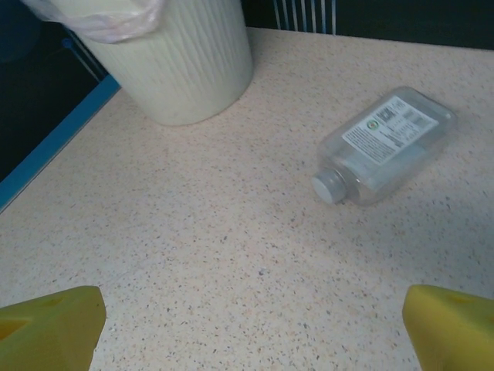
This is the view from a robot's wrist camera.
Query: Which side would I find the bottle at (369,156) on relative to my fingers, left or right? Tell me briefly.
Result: It's right for the bottle at (369,156).
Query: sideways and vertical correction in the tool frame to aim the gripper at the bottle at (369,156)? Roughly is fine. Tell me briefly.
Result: Go 13cm to the right and 4cm down.
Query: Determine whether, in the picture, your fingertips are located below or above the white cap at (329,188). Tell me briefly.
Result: The fingertips appear below the white cap at (329,188) in the picture.
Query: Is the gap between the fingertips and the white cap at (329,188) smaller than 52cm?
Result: yep
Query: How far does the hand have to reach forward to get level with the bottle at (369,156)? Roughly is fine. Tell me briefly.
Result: It's 24cm.
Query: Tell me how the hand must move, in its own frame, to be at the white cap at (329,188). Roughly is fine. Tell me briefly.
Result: Move the gripper 9cm to the right, 7cm down and 23cm forward.
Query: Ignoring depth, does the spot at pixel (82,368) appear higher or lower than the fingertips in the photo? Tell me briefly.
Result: The spot at pixel (82,368) is lower in the photo.
